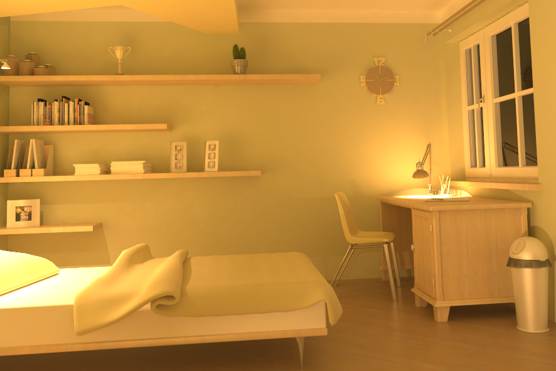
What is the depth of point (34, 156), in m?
4.50
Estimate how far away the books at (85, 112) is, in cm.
459.1
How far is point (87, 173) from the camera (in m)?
4.56
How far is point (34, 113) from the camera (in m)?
4.53
